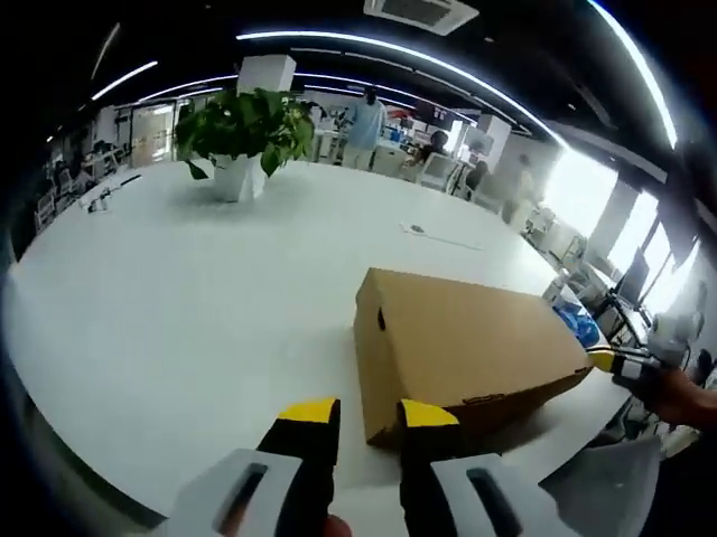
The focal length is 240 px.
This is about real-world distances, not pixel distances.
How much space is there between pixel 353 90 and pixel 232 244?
612.5 cm

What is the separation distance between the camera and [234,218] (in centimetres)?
42.8

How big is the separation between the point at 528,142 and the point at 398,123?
319.8 centimetres

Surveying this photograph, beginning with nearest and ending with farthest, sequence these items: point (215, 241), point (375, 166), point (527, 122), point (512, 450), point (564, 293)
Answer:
point (512, 450) → point (215, 241) → point (564, 293) → point (375, 166) → point (527, 122)

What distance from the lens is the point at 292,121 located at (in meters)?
0.413

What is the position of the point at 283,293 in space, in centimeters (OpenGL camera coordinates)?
(-11.8, -0.3, -31.1)

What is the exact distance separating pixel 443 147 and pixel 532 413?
284.8 centimetres

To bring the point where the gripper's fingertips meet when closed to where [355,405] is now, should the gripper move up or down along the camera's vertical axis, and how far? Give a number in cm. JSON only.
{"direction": "down", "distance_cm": 6.5}

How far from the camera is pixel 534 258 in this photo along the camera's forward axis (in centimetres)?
77.0

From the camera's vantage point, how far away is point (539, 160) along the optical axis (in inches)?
136.44

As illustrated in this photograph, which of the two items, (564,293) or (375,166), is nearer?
(564,293)

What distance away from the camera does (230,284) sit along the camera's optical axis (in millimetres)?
295

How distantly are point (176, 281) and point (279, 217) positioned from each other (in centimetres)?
26.8

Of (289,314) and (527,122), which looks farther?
(527,122)

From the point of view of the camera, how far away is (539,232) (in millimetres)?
3351

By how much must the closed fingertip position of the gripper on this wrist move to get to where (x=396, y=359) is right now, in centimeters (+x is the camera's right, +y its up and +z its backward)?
(2.1, 0.3, -3.6)

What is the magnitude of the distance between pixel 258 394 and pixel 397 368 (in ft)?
0.474

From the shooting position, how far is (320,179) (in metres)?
0.748

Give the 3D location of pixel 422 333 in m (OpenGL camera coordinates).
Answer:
(0.043, -0.034, -0.184)

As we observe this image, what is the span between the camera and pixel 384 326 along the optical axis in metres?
0.187

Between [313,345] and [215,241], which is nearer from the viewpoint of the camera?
[313,345]

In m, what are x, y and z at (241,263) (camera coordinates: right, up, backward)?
(-0.202, 0.045, -0.332)

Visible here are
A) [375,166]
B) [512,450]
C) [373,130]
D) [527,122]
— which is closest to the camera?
[512,450]

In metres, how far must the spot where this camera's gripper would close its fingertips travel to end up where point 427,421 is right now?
0.048

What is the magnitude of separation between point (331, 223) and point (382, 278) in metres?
0.324

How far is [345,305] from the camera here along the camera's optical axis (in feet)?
1.062

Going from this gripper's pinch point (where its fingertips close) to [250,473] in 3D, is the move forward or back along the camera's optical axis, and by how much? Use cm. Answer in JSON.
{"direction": "back", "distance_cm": 7.6}
